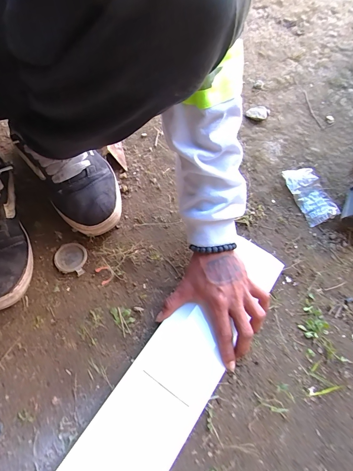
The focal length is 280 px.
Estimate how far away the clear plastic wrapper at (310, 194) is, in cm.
49.4
